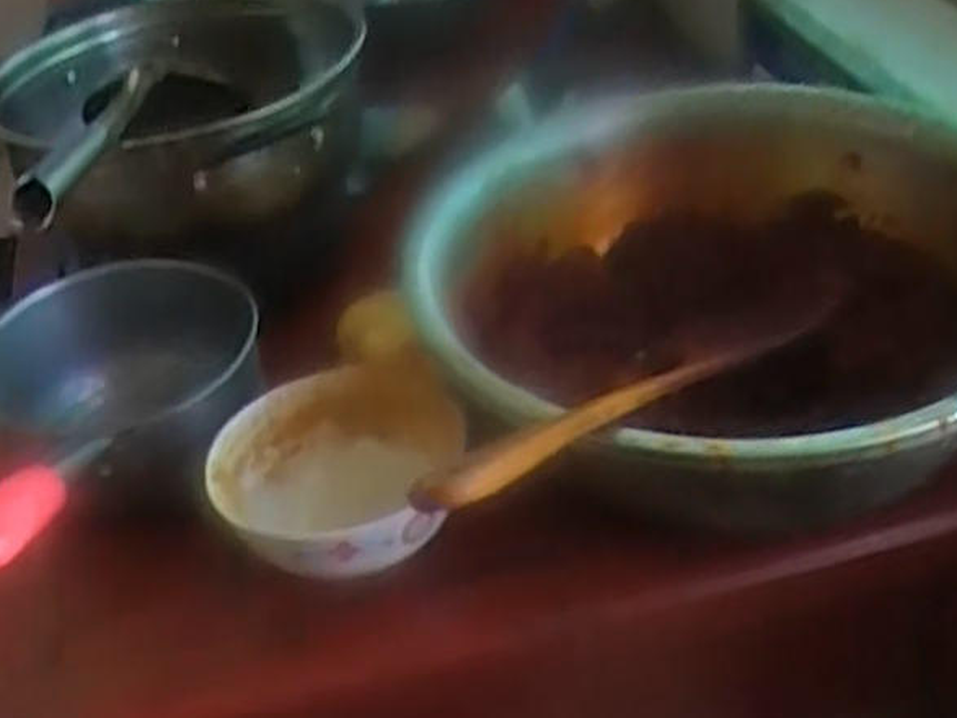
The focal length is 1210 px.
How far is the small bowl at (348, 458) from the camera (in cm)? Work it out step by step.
Endpoints: (207, 453), (463, 453)
Actual size: about 13.6 cm
Size in pixels = 463 - 207 = 256 px
Distance = focal length * actual size / size in pixels = 1210 * 13.6 / 256 = 64.3 cm
